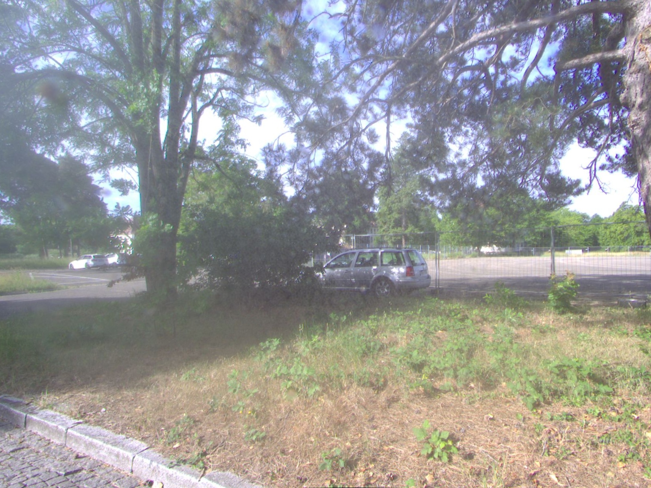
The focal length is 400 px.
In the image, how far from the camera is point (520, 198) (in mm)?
11874

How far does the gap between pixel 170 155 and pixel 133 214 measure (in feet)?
8.23

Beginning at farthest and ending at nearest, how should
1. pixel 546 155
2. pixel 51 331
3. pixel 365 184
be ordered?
1. pixel 546 155
2. pixel 365 184
3. pixel 51 331

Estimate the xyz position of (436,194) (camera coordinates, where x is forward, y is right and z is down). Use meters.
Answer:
(14.07, 3.98, -1.69)

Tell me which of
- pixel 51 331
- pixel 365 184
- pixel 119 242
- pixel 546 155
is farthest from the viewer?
pixel 546 155

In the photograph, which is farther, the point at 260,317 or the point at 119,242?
the point at 260,317

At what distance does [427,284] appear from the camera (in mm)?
11342

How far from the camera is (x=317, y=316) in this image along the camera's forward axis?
26.5 feet

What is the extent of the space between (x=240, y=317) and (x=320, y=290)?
2.22 m

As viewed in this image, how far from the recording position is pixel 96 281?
2206 cm

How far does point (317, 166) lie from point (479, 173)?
4.87 metres

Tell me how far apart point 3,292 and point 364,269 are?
1464 centimetres

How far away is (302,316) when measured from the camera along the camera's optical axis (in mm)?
8104

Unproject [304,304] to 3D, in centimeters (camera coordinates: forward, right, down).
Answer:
(906, -47, 133)

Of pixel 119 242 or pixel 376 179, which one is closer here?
pixel 119 242

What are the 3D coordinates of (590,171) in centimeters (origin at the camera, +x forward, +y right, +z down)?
(917, 631, -165)

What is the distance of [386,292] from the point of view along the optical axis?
1113cm

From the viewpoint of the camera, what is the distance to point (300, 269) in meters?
10.1

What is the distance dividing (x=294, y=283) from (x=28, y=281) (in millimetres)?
14926

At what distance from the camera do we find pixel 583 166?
362 inches

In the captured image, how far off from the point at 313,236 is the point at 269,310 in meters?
1.90

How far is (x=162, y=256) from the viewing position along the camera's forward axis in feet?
19.3
